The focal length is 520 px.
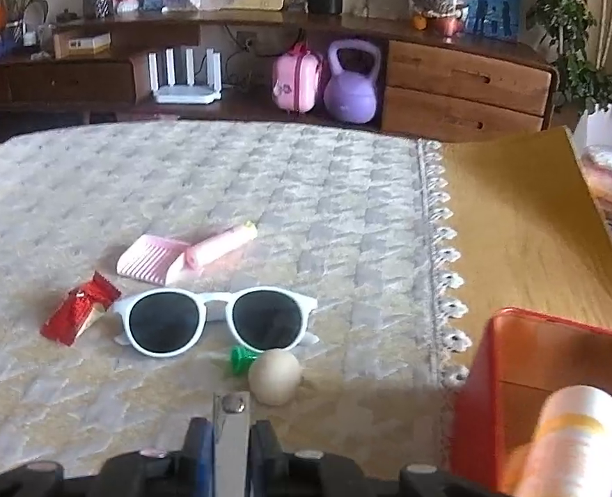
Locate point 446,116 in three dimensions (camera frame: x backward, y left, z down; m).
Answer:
(-1.520, -0.436, -0.408)

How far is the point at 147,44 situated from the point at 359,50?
2.487ft

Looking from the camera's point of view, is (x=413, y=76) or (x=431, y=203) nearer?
(x=431, y=203)

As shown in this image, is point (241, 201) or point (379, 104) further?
point (379, 104)

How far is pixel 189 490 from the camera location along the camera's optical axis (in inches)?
3.57

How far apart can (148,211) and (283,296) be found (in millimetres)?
184

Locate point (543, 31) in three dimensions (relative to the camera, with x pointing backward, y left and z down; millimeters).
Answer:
(-1544, -831, -757)

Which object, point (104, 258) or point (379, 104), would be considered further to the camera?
point (379, 104)

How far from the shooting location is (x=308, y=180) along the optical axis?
1.665 ft

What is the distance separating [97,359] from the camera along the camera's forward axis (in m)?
0.29

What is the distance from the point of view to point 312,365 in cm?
30.0

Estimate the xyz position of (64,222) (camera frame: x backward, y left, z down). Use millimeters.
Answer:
(-420, 210, -27)

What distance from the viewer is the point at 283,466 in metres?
0.10

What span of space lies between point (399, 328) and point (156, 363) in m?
0.16

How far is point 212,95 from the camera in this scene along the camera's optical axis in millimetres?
1753

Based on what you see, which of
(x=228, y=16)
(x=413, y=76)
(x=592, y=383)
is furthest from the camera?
(x=228, y=16)

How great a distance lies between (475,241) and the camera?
438 mm

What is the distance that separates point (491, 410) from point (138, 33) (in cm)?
184.8

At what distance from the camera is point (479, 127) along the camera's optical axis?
151.0cm

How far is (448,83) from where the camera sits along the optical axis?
57.95 inches

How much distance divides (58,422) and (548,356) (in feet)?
0.89

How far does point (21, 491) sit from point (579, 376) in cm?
28.5

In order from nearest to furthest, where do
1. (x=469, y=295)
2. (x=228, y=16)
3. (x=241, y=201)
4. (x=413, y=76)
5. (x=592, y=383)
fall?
(x=592, y=383) < (x=469, y=295) < (x=241, y=201) < (x=413, y=76) < (x=228, y=16)
